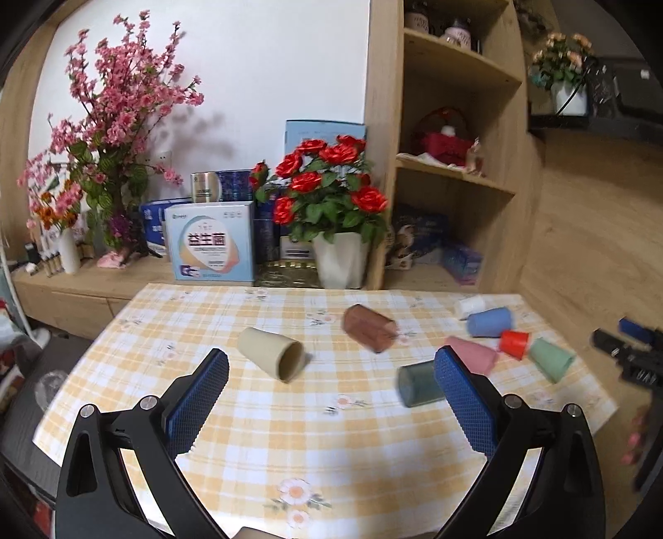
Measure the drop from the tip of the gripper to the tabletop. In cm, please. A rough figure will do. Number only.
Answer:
24
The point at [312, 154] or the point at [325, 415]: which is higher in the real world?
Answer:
point at [312, 154]
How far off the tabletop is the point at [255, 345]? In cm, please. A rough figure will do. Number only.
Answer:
5
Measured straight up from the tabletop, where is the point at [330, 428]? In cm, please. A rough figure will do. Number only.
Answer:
0
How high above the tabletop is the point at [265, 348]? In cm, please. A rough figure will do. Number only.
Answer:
6
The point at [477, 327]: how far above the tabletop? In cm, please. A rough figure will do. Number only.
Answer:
3
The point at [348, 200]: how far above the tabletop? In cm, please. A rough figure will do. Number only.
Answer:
25
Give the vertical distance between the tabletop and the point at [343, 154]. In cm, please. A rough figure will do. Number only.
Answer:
35
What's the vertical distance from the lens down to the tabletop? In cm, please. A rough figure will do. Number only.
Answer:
33
